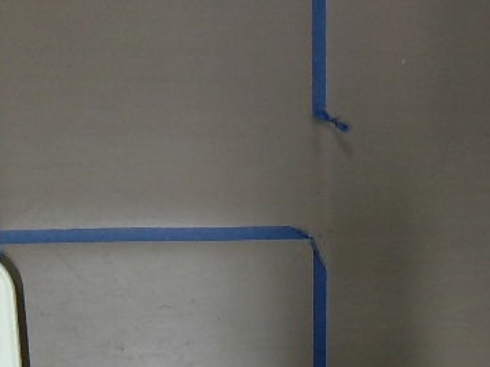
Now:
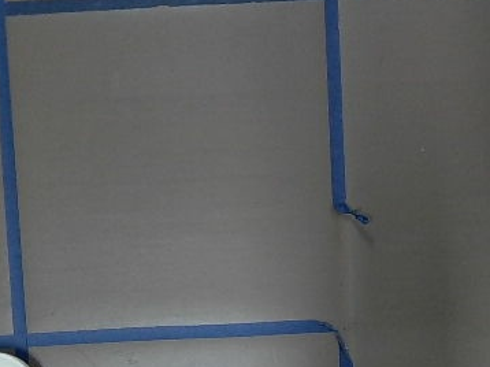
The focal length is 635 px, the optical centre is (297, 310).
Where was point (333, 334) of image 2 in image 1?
[308, 241]
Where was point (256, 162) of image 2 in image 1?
[237, 62]
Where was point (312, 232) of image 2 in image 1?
[291, 137]
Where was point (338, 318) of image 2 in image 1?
[314, 225]
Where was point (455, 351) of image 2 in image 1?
[424, 261]
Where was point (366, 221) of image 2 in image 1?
[345, 129]
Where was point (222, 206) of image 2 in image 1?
[201, 106]
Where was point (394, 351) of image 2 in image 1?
[366, 259]
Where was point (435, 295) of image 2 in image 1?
[408, 205]
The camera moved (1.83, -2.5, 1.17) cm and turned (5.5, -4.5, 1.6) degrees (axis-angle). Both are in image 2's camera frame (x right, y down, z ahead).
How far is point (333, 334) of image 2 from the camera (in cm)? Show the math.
In image 1: (308, 241)
Lens distortion: small
With the camera's turn undone = (308, 241) rotated by (-5.5, 4.5, -1.6) degrees = (357, 301)
Disparity in y = 301 - 334 = -33 px
Pixels from centre = 301 - 310 = -9 px
Depth = (focal length · move down - pixels from centre · move ahead) / disparity = (635 · (-2.5) - (-9) · 1.17) / (-33) = (-1587.5 - (-10.53)) / (-33) = -1576.97 / (-33) = 47.8 cm
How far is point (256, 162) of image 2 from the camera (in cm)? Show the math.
In image 1: (237, 62)
Lens distortion: small
With the camera's turn undone = (237, 62) rotated by (-5.5, 4.5, -1.6) degrees = (282, 132)
Disparity in y = 132 - 162 = -30 px
Pixels from centre = 132 - 310 = -178 px
Depth = (focal length · move down - pixels from centre · move ahead) / disparity = (635 · (-2.5) - (-178) · 1.17) / (-30) = (-1587.5 - (-208.26)) / (-30) = -1379.24 / (-30) = 46.0 cm
